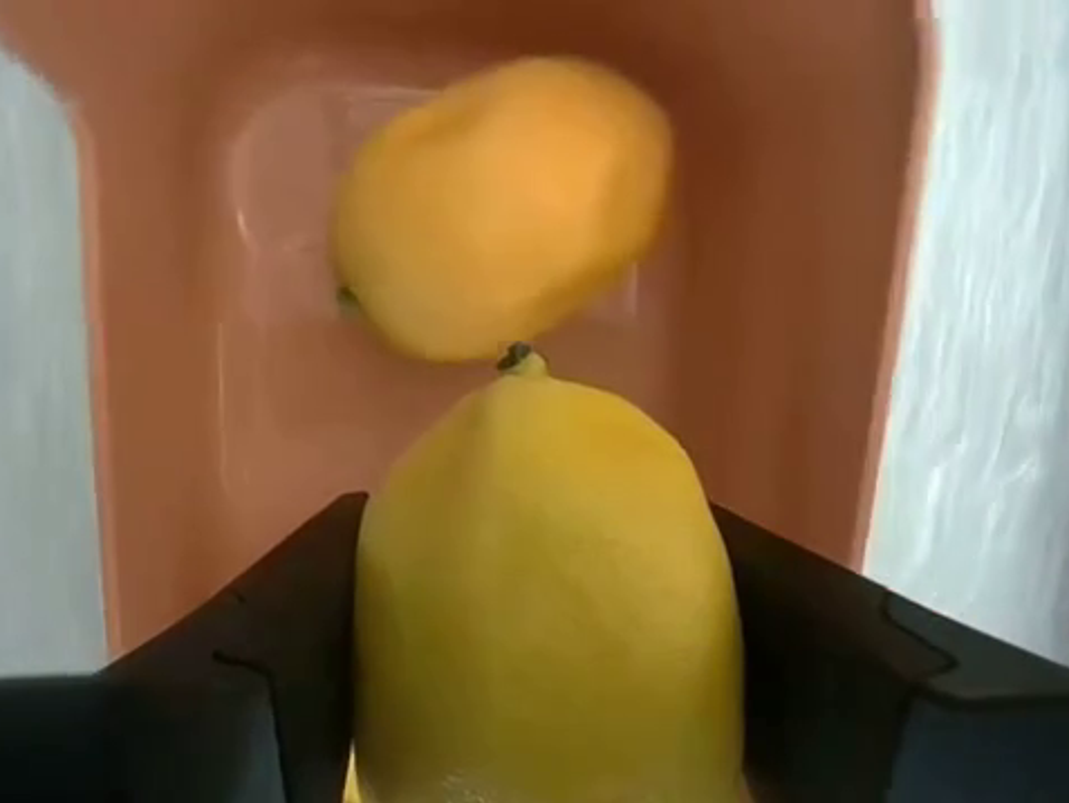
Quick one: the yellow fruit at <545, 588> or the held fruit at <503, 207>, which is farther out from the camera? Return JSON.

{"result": "held fruit"}

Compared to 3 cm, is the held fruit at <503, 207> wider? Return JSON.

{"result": true}

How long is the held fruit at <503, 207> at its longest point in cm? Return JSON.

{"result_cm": 7.3}

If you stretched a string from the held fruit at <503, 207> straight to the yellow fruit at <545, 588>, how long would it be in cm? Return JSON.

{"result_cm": 8.4}

